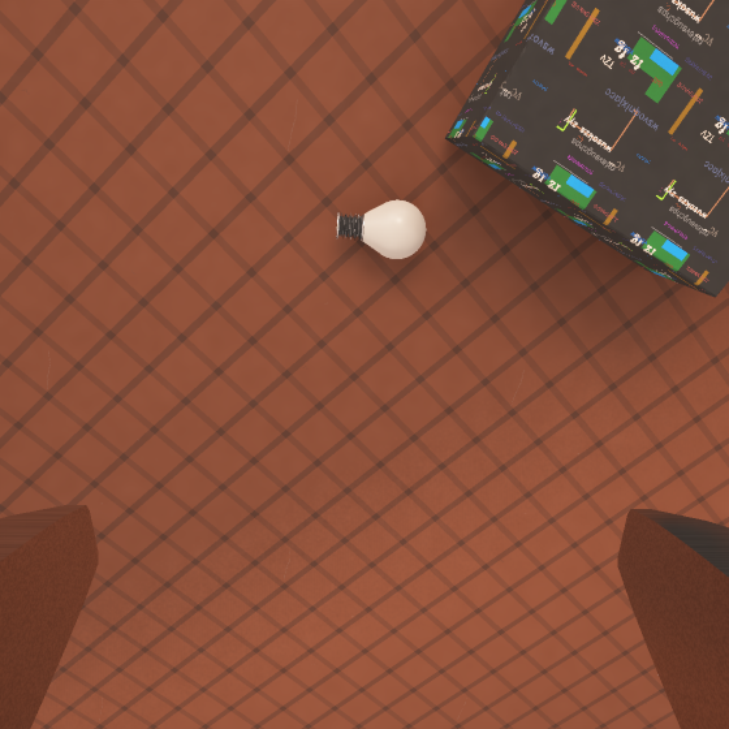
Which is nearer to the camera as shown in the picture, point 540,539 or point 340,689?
point 540,539

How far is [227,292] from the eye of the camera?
1.036 ft

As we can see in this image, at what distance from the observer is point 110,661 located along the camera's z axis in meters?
0.412

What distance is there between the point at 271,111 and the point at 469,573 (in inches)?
12.77

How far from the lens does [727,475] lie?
0.377 m

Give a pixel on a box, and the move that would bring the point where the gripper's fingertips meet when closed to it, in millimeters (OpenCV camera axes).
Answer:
(616, 125), offset (106, -131, 129)

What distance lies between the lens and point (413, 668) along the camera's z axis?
0.428 m

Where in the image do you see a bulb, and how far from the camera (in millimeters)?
(387, 228), 279 millimeters

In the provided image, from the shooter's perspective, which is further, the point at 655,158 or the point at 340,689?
the point at 340,689

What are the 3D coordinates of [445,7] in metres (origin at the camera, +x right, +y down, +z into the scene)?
(0.040, -0.173, 0.270)

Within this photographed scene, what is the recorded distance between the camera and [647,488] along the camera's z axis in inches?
14.87

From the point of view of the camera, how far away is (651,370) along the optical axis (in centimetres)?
34.6

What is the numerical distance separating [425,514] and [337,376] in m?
0.117

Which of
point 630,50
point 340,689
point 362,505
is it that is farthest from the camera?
point 340,689

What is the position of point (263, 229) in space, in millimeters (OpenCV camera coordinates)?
(-55, -74, 304)

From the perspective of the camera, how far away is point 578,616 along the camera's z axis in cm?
41.7

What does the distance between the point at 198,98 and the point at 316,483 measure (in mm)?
234

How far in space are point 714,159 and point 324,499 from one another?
0.925ft

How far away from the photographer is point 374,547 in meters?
0.385
